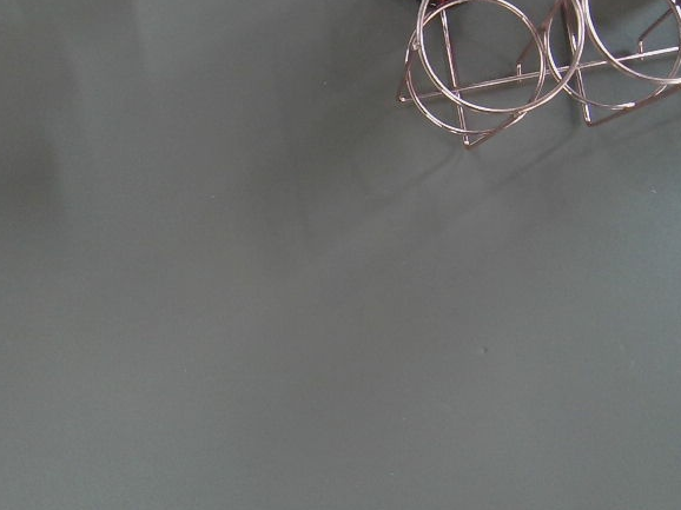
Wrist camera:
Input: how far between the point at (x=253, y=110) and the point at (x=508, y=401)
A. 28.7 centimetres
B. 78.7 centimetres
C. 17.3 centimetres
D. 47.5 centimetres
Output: A
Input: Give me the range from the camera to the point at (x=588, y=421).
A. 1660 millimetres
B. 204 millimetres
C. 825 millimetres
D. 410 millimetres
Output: D
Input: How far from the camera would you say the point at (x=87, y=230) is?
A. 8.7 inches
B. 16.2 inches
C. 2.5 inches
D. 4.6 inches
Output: B
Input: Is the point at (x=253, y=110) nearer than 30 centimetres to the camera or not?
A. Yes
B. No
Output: B
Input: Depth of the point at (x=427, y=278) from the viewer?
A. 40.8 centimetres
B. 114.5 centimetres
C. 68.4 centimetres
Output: A
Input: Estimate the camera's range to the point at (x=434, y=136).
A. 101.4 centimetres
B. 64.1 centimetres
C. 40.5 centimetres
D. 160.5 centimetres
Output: C
